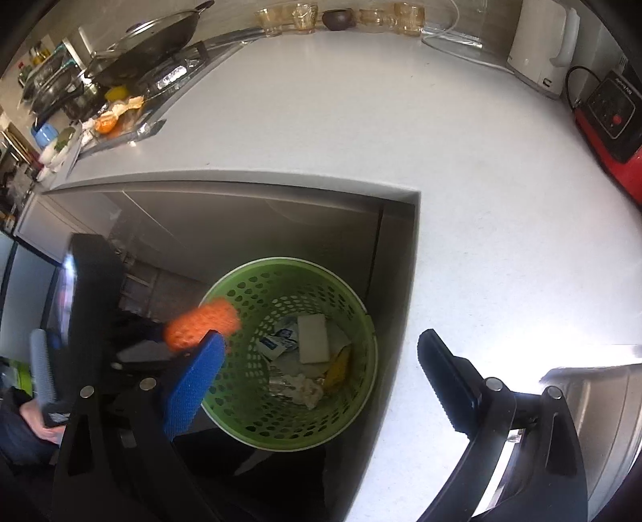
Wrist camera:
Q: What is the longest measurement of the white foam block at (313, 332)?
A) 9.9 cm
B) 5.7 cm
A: A
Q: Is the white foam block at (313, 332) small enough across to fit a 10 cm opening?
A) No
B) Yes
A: B
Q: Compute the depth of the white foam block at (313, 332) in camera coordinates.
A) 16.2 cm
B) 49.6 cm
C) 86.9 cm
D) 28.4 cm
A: B
